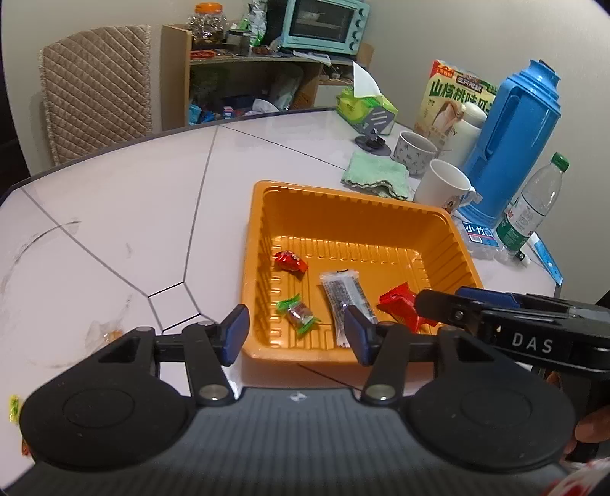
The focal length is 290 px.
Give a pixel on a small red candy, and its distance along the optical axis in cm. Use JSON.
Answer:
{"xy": [291, 261], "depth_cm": 32.0}

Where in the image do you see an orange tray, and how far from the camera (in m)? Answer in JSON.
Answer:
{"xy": [343, 206], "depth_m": 0.348}

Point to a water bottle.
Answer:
(534, 206)

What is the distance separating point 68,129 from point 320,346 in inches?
43.11

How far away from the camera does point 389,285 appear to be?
34.6 centimetres

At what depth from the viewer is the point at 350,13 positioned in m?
0.98

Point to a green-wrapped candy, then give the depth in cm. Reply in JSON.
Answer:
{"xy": [299, 315], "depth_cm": 27.7}

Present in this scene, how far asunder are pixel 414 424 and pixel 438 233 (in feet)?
1.20

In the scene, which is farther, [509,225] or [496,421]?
[509,225]

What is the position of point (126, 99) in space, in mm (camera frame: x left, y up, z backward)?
(631, 522, -812)

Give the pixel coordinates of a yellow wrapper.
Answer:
(13, 408)

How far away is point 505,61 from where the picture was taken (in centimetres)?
68.1

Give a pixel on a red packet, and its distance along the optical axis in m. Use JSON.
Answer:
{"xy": [400, 303], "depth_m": 0.299}

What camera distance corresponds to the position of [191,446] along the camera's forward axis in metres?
0.04

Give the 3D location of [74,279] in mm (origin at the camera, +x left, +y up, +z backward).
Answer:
(266, -45, -259)

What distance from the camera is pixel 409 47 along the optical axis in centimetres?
97.1

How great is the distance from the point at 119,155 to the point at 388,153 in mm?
562

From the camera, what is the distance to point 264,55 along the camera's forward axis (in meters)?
0.91

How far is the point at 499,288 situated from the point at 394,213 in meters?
0.24

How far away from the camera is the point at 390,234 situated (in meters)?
0.38

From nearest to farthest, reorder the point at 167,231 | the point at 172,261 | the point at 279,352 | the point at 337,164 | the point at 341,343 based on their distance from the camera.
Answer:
1. the point at 279,352
2. the point at 341,343
3. the point at 172,261
4. the point at 167,231
5. the point at 337,164

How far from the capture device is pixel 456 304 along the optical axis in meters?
0.15

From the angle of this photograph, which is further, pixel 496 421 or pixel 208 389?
pixel 208 389
